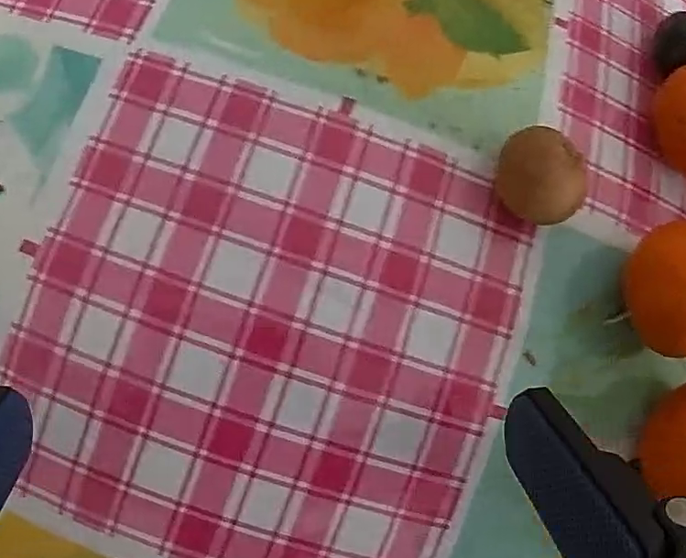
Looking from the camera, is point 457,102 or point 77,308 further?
point 457,102

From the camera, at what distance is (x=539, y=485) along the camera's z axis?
0.099 m

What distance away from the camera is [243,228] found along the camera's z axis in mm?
135

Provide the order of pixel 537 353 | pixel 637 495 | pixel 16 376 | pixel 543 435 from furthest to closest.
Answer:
pixel 537 353, pixel 16 376, pixel 543 435, pixel 637 495

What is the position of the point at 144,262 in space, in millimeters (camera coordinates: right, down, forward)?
(-48, -4, 130)

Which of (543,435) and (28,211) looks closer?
(543,435)

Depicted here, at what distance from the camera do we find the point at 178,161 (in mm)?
135

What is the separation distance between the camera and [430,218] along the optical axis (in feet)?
0.474

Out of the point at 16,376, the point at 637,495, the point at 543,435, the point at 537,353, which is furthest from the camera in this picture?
the point at 537,353

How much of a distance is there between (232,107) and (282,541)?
0.111 m

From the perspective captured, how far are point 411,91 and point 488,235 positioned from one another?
0.045 meters

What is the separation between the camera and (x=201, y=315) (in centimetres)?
13.0

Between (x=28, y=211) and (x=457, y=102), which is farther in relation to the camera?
(x=457, y=102)

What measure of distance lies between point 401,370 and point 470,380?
0.062ft

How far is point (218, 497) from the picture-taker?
12.6cm

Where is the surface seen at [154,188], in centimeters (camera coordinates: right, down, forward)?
(-4.7, -2.2, 13.3)

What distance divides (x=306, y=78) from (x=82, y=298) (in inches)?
3.20

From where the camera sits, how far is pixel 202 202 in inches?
5.30

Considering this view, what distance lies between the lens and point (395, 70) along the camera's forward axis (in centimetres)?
14.8

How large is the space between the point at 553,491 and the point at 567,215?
0.071 meters

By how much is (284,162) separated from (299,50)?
0.033m

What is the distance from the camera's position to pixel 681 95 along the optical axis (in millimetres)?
141

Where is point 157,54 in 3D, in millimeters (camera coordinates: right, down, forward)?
(-49, -60, 137)
